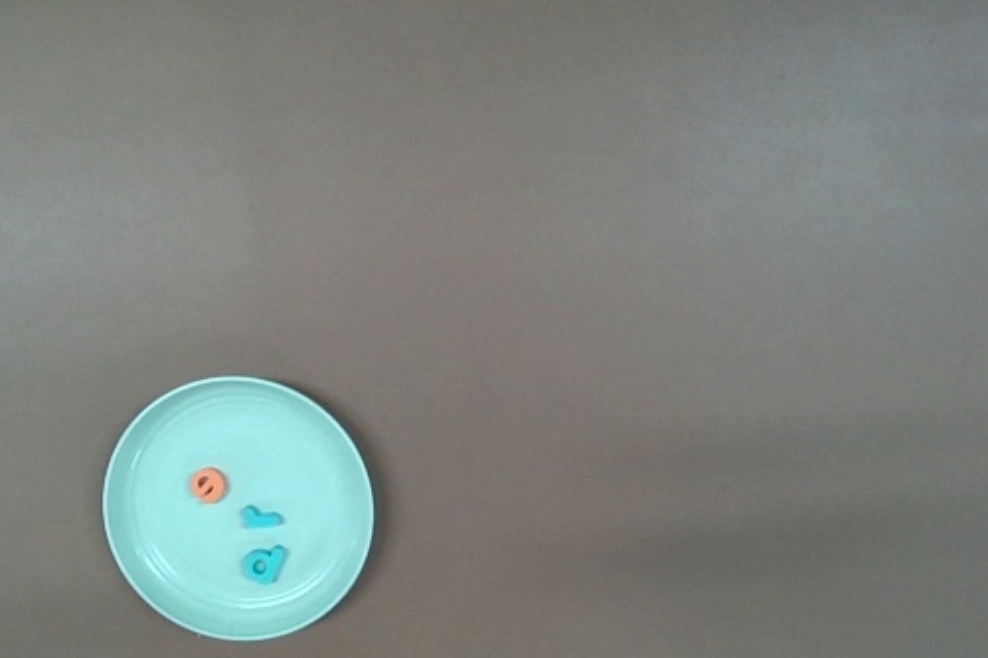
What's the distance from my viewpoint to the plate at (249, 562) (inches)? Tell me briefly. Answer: Maybe 22.8 inches.
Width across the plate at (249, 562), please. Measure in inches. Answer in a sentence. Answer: I'd say 7.8 inches.
